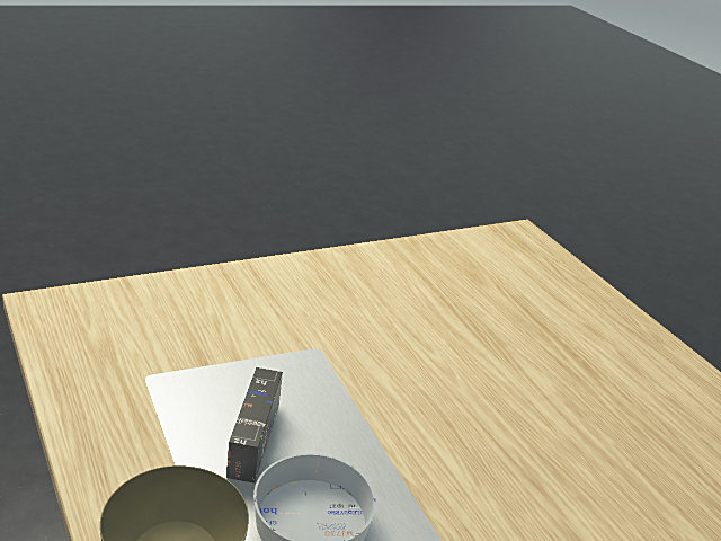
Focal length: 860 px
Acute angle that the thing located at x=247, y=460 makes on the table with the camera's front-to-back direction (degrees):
2
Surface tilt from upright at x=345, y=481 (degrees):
8
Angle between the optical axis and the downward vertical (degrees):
59
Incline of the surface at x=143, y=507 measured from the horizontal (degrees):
51
